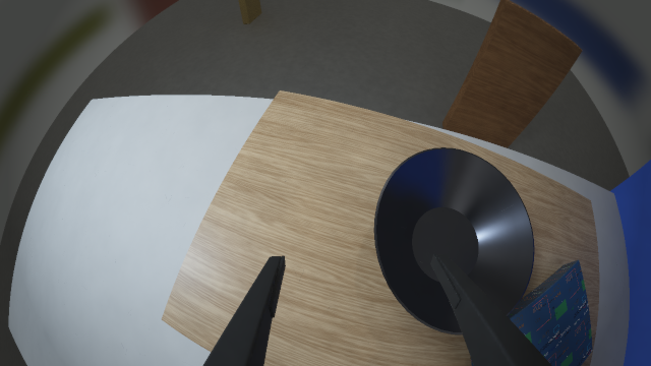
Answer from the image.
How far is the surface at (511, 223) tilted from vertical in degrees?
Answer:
about 47 deg
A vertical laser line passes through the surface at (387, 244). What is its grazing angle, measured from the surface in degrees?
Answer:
about 46 deg
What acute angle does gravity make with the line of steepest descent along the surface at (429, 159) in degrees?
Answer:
about 45 deg
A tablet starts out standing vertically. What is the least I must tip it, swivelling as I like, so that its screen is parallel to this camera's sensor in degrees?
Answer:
about 62 deg
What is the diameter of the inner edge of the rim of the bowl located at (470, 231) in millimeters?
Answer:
about 166 millimetres
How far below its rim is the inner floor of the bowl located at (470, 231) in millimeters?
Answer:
about 41 millimetres
